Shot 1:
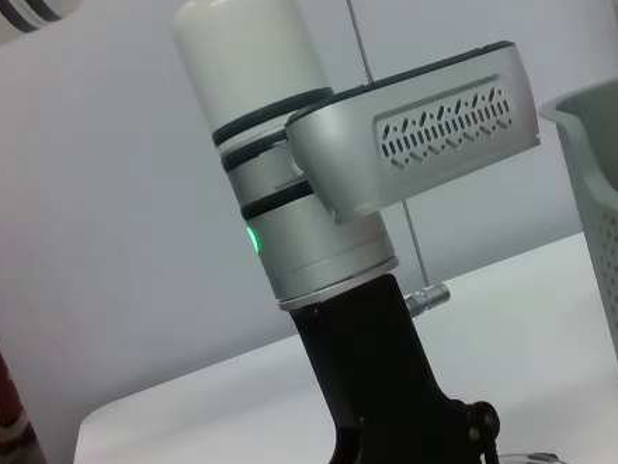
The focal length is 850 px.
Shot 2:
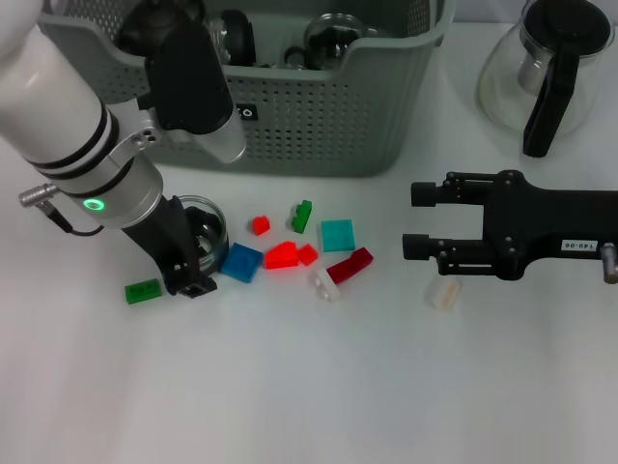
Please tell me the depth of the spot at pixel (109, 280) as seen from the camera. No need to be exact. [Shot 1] 816 mm
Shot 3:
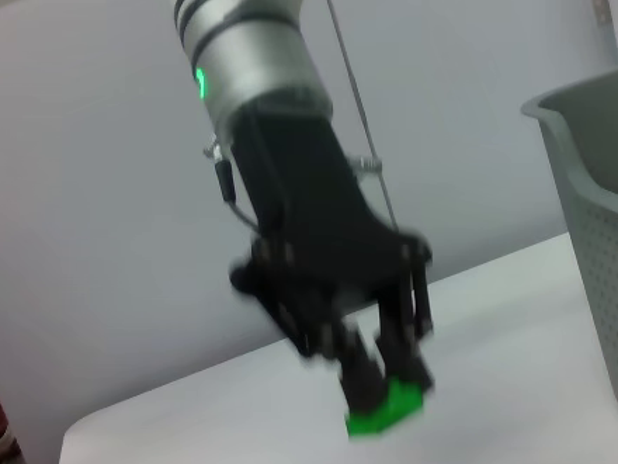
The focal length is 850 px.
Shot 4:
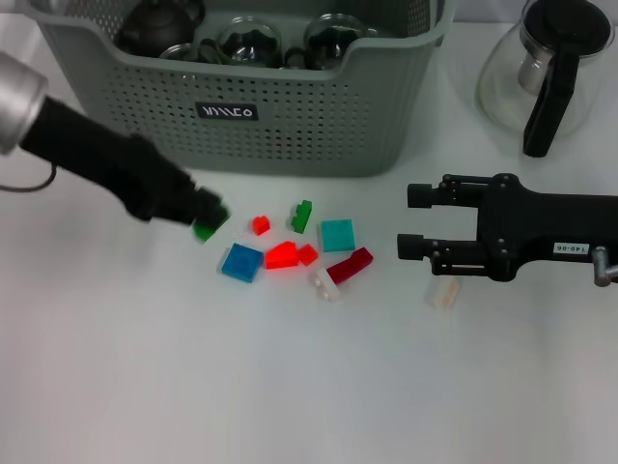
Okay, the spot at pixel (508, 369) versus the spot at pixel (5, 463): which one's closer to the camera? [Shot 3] the spot at pixel (508, 369)
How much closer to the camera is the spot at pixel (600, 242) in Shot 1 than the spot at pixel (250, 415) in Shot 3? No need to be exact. 218 mm
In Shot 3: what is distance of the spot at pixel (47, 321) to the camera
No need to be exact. 809 mm
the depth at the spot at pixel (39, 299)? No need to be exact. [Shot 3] 804 mm
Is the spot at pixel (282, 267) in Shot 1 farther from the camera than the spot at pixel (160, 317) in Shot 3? no
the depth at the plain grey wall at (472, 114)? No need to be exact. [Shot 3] 834 mm
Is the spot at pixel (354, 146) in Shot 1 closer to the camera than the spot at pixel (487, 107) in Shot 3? yes
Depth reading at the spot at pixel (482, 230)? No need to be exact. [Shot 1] 861 mm
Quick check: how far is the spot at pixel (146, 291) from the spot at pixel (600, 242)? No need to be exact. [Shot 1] 481 mm
